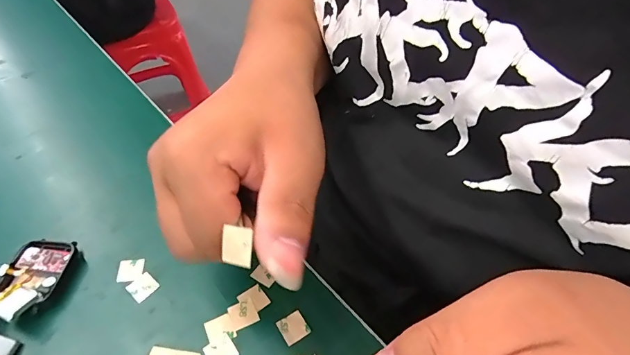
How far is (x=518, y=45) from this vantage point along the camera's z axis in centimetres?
18.4

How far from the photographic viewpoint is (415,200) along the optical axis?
26.1cm

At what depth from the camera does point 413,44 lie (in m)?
0.224

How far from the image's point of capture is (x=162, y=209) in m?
0.191

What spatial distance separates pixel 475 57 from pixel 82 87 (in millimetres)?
384

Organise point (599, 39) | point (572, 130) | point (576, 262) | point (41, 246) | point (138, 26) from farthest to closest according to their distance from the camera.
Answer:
point (138, 26)
point (41, 246)
point (576, 262)
point (572, 130)
point (599, 39)

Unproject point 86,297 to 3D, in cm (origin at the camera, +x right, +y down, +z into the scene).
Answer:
(-14.1, 7.4, 23.8)

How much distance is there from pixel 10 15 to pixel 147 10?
0.657 meters

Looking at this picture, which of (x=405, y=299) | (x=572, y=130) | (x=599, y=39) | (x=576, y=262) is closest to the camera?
(x=599, y=39)

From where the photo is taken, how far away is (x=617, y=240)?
0.194 m

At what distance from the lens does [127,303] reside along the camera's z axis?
0.236 metres

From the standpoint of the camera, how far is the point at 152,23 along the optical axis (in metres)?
1.134

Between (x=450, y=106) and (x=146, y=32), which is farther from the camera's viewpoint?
(x=146, y=32)

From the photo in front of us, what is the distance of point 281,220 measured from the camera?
0.512 ft

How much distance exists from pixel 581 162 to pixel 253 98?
0.516 feet

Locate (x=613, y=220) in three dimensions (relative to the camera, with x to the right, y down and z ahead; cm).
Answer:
(14.0, 2.0, 19.1)

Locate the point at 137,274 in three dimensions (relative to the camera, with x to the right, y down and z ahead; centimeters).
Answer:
(-11.4, 6.2, 24.9)

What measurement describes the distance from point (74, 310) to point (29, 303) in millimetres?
24

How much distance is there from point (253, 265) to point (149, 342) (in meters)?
0.110

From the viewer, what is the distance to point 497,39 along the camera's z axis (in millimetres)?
189

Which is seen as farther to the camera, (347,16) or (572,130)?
(347,16)

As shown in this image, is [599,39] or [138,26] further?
[138,26]

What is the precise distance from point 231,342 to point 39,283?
0.128 m
